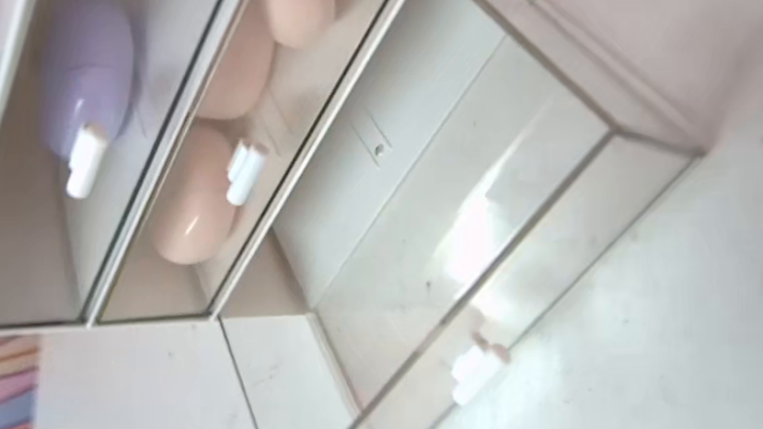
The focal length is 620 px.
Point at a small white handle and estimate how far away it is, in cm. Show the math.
Pixel: (93, 141)
Edges: (71, 196), (98, 125)
Apparent size = √((98 − 71)² + (196 − 125)²) = 76 px
Physical size ≈ 1.9 cm
Depth = focal length × physical size / apparent size = 620 × 1.9 / 76 = 15.5 cm
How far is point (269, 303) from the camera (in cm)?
25.5
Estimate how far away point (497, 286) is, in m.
0.195
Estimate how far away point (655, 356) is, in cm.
15.6
